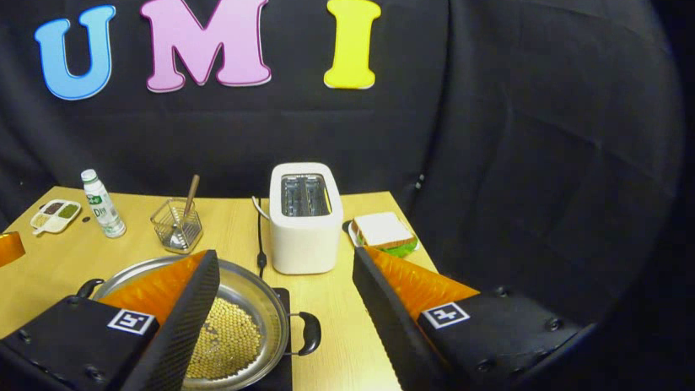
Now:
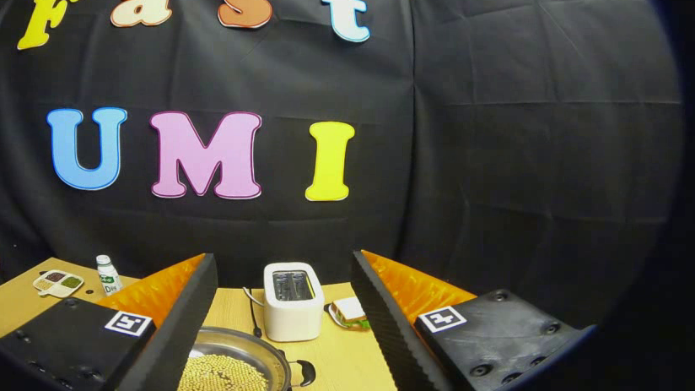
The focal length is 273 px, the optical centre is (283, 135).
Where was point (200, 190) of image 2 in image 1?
[200, 78]
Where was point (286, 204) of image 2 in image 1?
[301, 90]
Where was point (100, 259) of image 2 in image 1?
[85, 175]
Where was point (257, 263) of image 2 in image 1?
[268, 162]
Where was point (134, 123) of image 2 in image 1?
[123, 17]
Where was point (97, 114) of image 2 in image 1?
[84, 17]
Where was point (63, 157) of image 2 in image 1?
[54, 70]
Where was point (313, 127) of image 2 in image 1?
[331, 3]
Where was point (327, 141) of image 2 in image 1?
[349, 19]
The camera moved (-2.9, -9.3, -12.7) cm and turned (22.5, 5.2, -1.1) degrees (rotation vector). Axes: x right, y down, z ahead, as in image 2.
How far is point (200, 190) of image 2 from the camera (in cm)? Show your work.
Same point in image 1: (200, 78)
Lens distortion: too large to triangulate
Depth ≈ 88.7 cm
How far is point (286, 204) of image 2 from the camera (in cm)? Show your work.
Same point in image 1: (301, 90)
Lens distortion: too large to triangulate
Depth ≈ 93.6 cm
